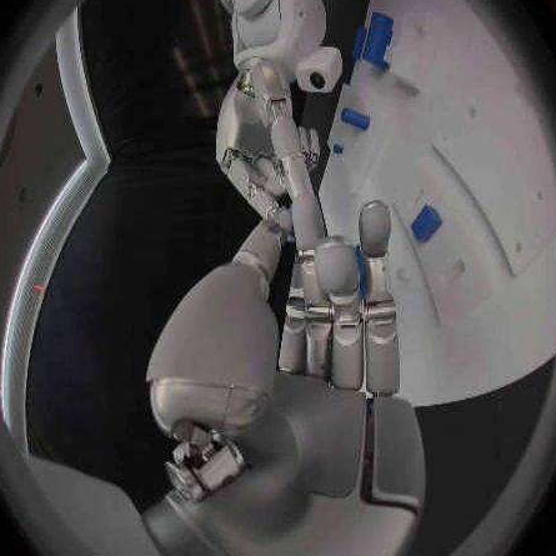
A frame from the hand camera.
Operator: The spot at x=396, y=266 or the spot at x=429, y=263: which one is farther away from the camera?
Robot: spot at x=396, y=266
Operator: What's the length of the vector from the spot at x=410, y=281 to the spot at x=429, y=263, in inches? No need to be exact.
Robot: 1
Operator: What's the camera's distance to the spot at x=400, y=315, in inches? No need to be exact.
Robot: 6
